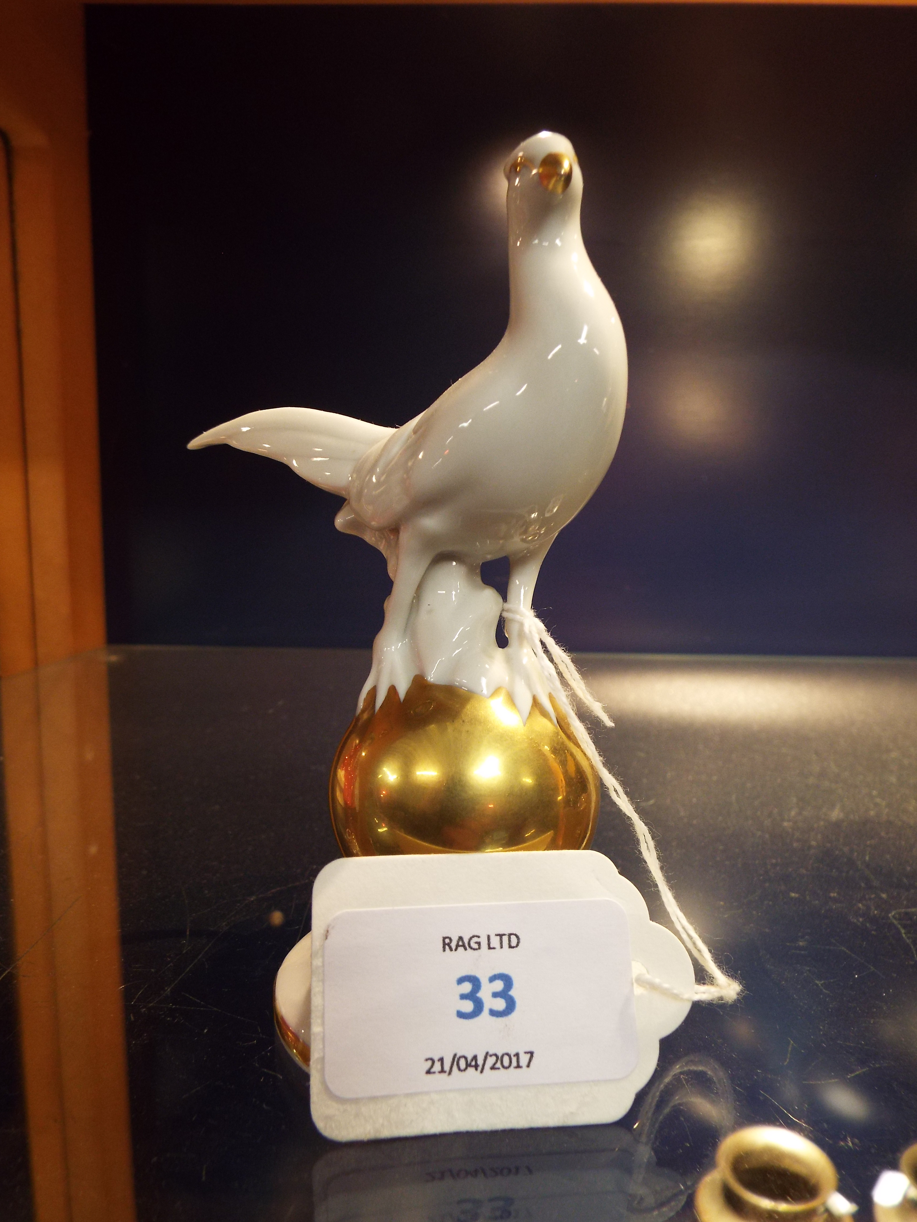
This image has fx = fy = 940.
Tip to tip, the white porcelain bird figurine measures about eighty-three millimetres.
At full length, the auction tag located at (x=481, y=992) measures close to forty-nine millimetres.
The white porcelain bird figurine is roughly fifty-three millimetres across.
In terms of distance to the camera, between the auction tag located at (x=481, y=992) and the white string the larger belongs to the white string.
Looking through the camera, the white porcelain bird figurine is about one hundred twenty-nine millimetres away.
